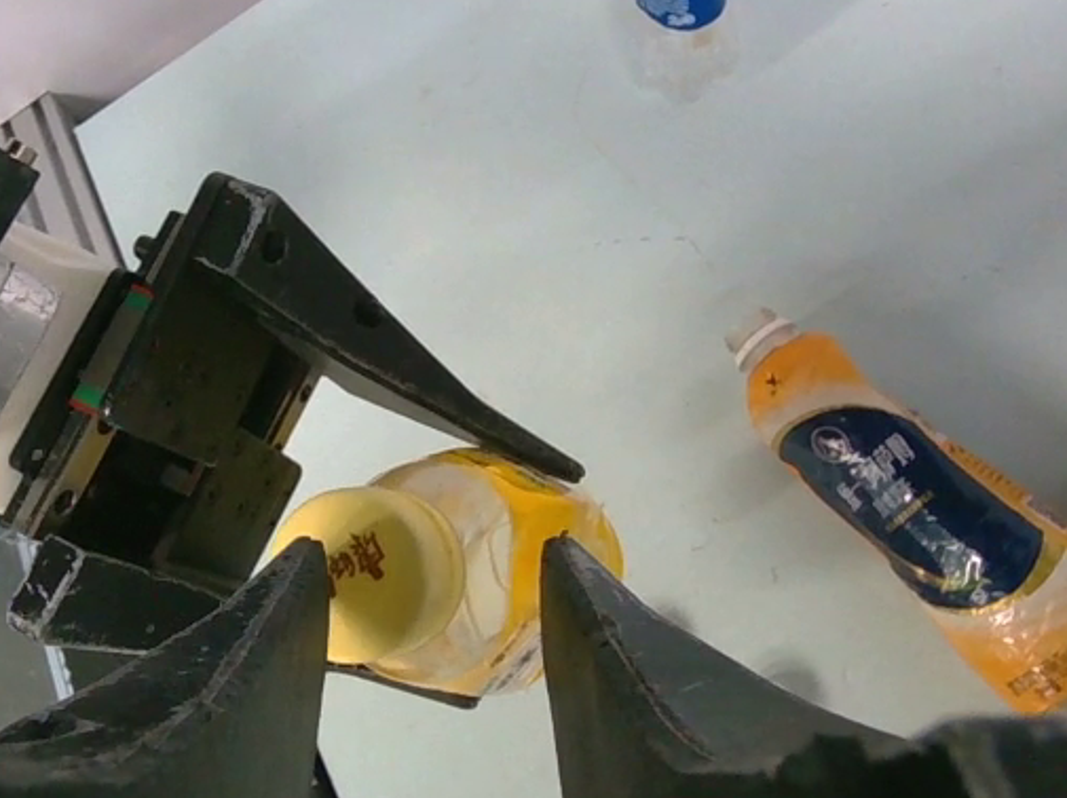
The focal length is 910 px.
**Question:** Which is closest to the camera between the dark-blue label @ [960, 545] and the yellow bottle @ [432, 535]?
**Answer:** Should be the yellow bottle.

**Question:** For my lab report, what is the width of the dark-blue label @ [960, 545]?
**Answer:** Around 46 mm across.

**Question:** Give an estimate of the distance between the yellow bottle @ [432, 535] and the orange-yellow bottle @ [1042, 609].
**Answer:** My estimate is 298 mm.

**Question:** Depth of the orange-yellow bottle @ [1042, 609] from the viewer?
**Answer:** Around 343 mm.

